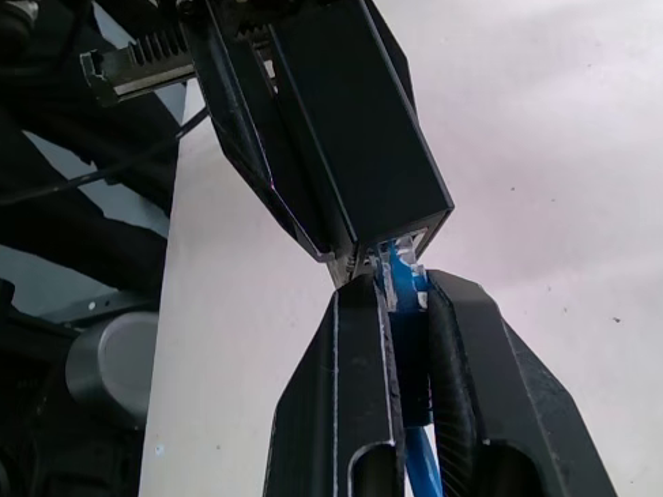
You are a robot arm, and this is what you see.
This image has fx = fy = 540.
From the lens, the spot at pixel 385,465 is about 0.06 m away.
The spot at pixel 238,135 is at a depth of 0.11 m.
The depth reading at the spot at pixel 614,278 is 0.20 m.
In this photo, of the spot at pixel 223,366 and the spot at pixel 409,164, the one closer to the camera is the spot at pixel 409,164.
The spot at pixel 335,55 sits 0.10 m from the camera.
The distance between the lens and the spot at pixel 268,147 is 0.11 m.
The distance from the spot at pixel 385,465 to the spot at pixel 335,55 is 0.08 m.
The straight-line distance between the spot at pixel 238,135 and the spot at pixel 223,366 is 0.14 m.
